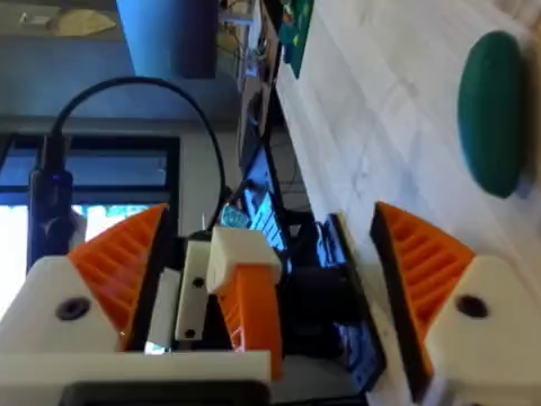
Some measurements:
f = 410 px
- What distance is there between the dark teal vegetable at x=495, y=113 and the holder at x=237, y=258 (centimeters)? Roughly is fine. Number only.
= 16
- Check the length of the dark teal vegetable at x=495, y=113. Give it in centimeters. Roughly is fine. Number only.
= 9
